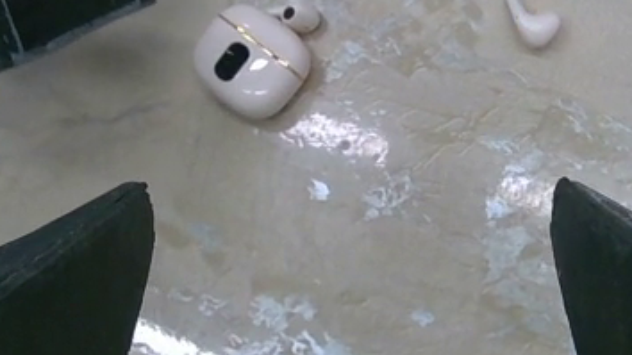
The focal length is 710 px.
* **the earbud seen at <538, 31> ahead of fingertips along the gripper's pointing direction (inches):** 5.3
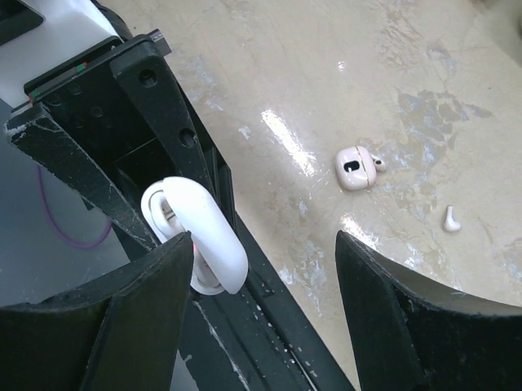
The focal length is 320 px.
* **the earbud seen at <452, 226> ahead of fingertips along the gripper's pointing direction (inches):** 5.2
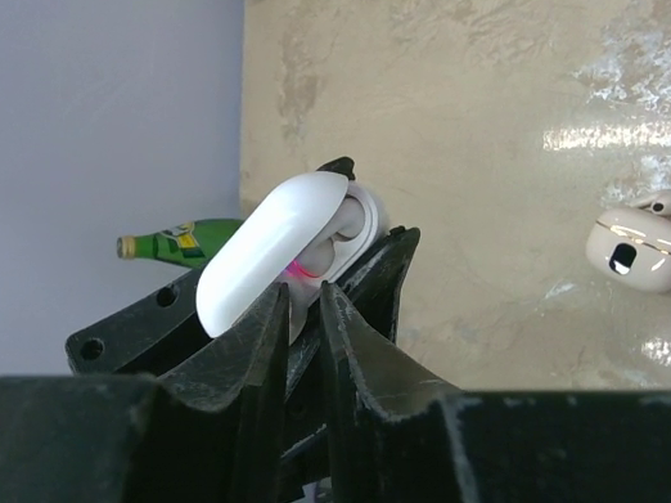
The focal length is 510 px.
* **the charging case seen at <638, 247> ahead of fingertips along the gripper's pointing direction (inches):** 3.9
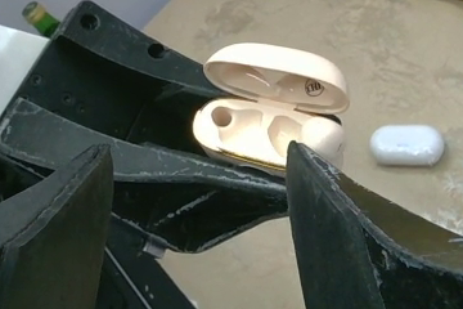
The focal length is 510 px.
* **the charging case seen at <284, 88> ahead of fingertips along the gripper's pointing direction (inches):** 1.3
